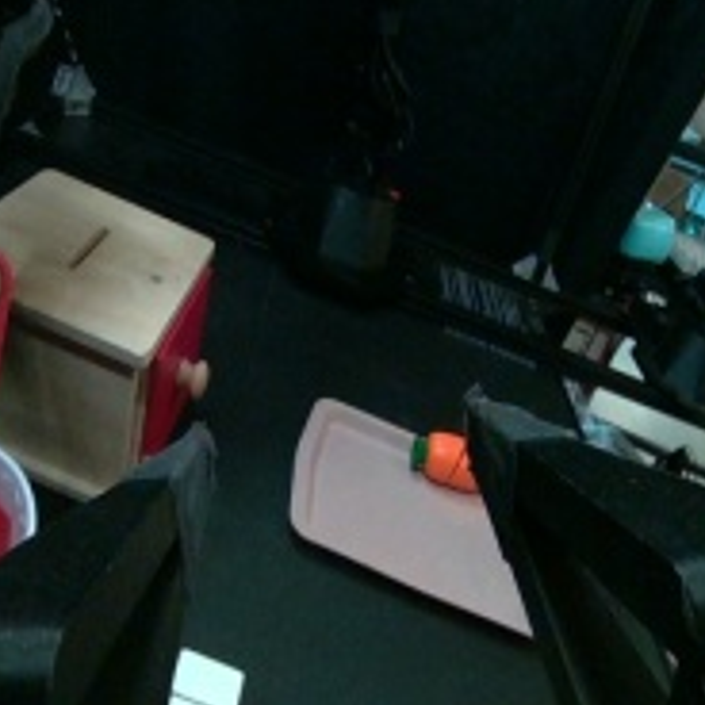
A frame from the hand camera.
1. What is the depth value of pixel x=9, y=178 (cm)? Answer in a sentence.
Looking through the camera, pixel x=9, y=178 is about 73.3 cm away.
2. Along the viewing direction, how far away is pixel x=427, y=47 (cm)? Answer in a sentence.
The range from the camera to pixel x=427, y=47 is 95.6 cm.
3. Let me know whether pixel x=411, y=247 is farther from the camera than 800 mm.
Yes
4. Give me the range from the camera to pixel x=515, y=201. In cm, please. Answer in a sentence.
The distance from the camera to pixel x=515, y=201 is 105.2 cm.
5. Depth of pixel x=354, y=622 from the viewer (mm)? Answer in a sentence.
Pixel x=354, y=622 sits 435 mm from the camera.
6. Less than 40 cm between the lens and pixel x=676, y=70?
No
